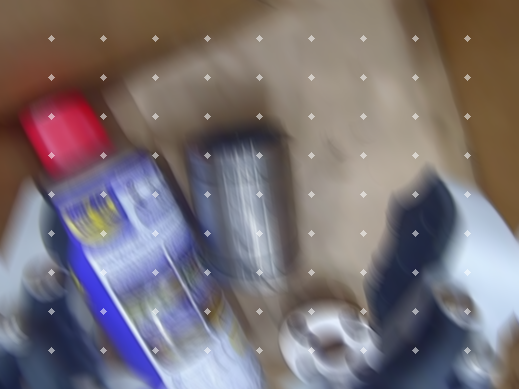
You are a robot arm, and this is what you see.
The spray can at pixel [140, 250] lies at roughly fifteen centimetres from the camera.
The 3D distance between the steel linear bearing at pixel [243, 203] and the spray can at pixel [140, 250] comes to five centimetres.
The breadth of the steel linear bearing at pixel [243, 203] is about five centimetres.
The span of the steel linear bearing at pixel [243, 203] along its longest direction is eight centimetres.
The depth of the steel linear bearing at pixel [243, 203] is fifteen centimetres.
